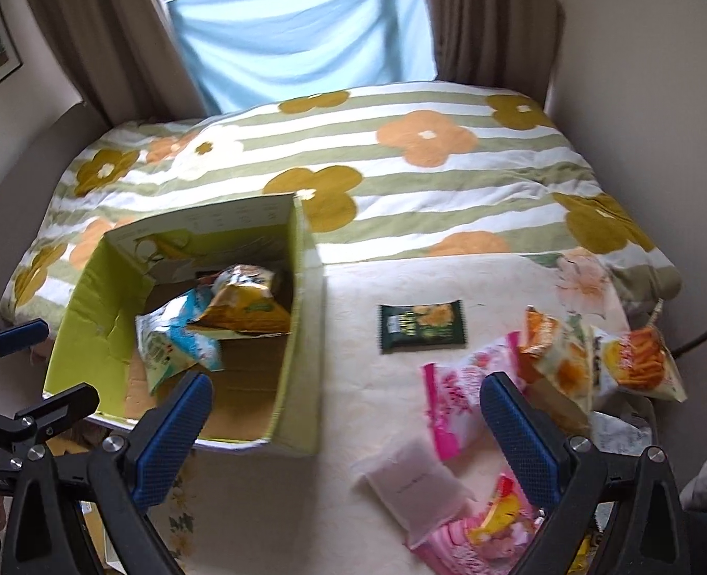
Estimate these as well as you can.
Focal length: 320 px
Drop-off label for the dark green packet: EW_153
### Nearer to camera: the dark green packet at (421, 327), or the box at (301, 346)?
the box

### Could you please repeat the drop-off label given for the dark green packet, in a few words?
The label is EW_153.

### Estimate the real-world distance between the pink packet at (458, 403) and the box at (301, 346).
~15.6 cm

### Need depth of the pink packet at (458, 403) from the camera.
~27.8 cm

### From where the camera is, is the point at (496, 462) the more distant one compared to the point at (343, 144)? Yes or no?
no

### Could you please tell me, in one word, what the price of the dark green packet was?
Unknown

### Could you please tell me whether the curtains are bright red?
No, the curtains are brown.

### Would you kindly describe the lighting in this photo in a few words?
Soft daylight from the window.

